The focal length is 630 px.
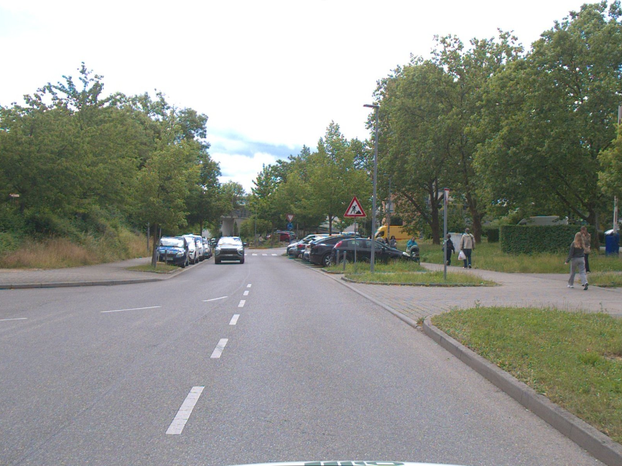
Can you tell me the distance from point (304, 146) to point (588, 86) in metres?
33.9

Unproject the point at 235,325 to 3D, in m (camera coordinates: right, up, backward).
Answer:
(-1.27, -1.48, -10.60)

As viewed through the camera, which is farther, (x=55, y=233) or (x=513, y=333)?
(x=55, y=233)

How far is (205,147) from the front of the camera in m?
67.7

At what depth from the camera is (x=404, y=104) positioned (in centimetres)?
5126

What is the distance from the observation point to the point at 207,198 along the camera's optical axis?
57.0 meters

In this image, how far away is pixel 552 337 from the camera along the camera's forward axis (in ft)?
27.7

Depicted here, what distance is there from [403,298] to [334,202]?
2752cm

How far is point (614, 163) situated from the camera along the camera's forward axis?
20297 millimetres

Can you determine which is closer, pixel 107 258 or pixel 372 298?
pixel 372 298

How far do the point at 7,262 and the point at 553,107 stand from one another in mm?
25337

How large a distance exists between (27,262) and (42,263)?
3.45 feet

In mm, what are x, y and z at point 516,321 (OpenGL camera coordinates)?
(3135, -1289, -9552)

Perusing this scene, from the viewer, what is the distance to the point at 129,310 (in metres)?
12.7

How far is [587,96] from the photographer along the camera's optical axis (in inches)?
1184

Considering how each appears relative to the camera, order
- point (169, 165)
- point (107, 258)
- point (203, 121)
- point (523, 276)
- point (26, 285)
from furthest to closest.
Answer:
point (203, 121)
point (107, 258)
point (169, 165)
point (523, 276)
point (26, 285)

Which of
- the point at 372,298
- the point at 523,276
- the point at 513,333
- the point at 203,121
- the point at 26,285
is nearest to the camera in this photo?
the point at 513,333

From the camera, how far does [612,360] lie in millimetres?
7044

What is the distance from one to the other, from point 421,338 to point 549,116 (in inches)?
1045

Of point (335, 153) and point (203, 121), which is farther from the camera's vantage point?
point (203, 121)

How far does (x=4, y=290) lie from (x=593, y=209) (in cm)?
3109

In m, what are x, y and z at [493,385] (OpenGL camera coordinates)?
(1.94, -1.54, -6.64)

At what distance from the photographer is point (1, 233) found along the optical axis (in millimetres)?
23900
